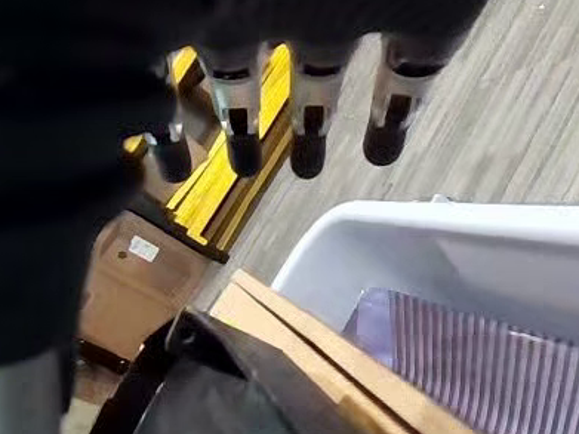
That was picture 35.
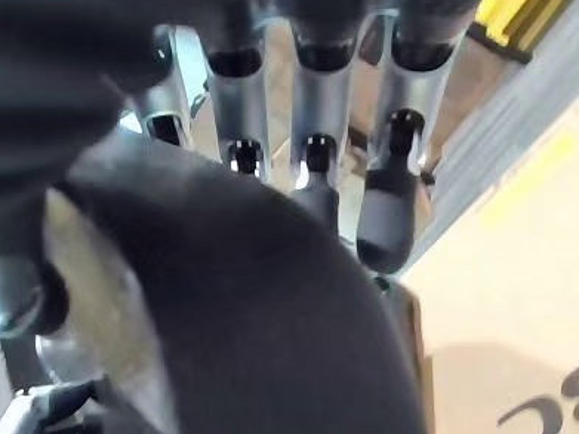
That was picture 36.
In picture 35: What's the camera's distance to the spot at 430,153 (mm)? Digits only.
1123

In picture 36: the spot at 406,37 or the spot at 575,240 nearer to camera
spot at 406,37

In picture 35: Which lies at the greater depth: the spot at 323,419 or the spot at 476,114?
spot at 476,114

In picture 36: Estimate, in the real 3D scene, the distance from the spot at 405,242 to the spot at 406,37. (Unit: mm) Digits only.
64

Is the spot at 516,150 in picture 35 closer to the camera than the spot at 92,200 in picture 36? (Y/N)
N

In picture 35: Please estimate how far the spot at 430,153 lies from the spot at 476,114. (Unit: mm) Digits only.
119

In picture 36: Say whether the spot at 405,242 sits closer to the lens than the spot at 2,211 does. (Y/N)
N

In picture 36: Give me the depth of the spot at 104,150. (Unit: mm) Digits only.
85

